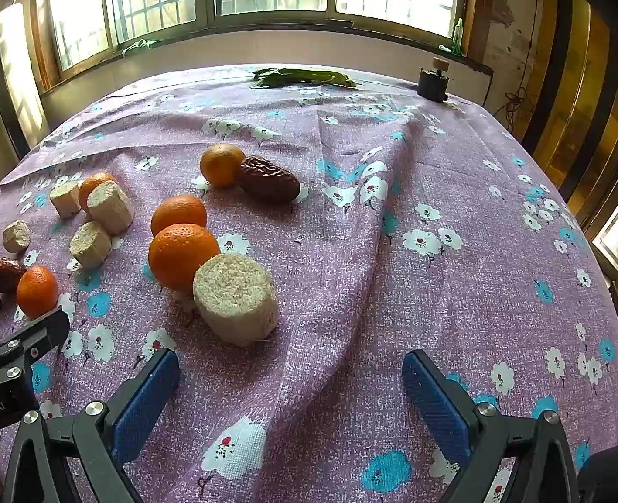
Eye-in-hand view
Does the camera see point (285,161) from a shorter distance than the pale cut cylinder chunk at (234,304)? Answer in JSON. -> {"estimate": false}
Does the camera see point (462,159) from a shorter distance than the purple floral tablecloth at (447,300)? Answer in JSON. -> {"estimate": false}
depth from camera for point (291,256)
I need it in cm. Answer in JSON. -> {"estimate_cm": 14.8}
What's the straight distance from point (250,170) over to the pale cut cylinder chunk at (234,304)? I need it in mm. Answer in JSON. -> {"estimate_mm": 99}
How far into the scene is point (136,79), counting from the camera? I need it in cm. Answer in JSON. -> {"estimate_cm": 102.4}
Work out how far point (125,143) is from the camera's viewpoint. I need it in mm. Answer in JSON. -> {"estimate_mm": 252}
